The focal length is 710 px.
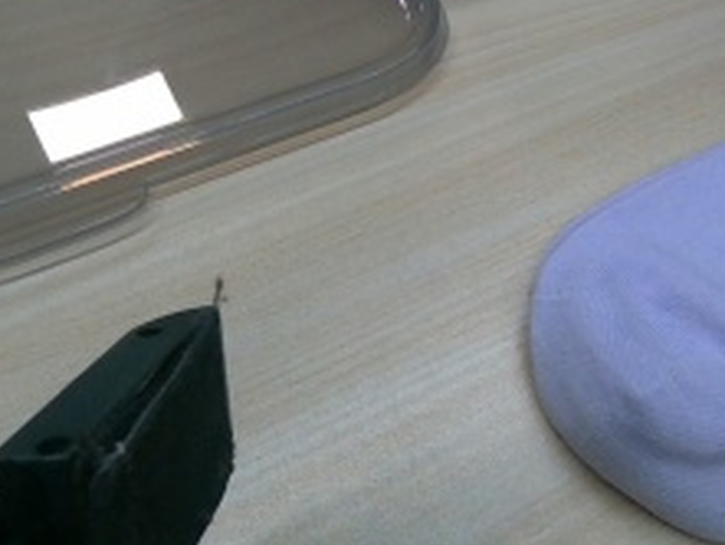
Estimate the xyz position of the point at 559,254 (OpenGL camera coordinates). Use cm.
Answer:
(4.7, 0.4, -16.5)

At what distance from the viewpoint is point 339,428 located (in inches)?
5.59

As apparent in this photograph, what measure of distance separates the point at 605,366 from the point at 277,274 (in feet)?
0.246

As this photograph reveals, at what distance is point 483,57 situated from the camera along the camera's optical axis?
20.5cm

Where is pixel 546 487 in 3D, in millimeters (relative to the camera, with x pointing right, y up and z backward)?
(36, -42, -134)

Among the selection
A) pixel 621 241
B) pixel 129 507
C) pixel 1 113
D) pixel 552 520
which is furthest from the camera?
pixel 1 113

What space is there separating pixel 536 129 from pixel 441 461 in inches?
3.79

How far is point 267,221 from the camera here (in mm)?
171

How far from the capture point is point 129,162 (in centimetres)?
18.0

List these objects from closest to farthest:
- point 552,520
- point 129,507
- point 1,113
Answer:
point 129,507, point 552,520, point 1,113

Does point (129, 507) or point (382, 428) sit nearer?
point (129, 507)

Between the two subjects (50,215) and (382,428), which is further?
(50,215)

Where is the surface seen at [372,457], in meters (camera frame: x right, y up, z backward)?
(0.002, -0.036, -0.138)

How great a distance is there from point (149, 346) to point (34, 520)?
0.025 meters

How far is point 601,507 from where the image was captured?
132 millimetres

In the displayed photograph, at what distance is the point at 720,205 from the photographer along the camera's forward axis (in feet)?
0.570

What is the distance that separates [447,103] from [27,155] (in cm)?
10.6

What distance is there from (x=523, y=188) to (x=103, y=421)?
0.129 m

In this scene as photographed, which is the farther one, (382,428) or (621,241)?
(621,241)

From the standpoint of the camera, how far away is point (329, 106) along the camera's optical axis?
0.624ft

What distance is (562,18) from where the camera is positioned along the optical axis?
215 millimetres

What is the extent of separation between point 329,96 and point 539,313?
8.2 centimetres

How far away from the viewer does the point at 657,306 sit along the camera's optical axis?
157 millimetres
